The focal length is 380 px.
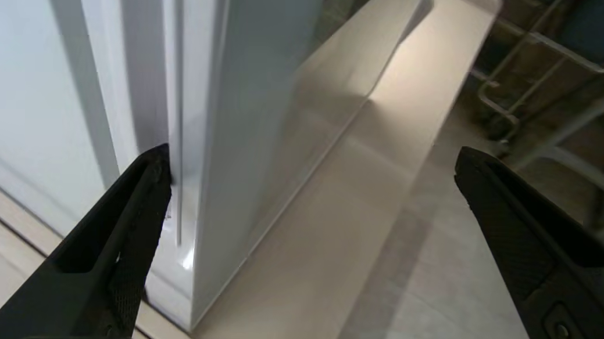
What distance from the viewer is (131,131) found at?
0.135 meters

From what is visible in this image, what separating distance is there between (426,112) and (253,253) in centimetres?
35.0

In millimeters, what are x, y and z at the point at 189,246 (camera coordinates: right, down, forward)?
(-58, 40, 191)

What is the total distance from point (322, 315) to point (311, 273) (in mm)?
40

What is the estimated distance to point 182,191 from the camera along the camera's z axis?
0.154m

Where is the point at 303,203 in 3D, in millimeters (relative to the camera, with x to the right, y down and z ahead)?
(1, 36, 406)

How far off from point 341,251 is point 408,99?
0.289 meters

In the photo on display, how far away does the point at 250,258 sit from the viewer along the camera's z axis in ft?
1.159

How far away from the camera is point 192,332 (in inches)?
11.87

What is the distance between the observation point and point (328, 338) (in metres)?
0.330

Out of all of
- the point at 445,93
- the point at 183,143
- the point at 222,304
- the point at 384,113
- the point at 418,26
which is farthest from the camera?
the point at 418,26

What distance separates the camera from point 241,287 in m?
0.335

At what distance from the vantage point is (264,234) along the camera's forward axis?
368 millimetres

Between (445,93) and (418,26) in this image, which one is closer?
(445,93)

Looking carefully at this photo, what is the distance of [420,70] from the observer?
24.61 inches

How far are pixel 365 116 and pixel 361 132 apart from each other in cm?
3.3

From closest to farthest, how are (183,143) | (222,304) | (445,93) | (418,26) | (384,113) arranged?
(183,143) → (222,304) → (384,113) → (445,93) → (418,26)

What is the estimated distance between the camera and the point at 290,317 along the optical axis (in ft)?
1.087

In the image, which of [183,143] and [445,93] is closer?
[183,143]

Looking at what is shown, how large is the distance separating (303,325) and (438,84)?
0.451 m

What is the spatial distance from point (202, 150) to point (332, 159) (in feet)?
1.076

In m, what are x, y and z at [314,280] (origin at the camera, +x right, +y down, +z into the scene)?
(0.011, 0.105, 0.358)
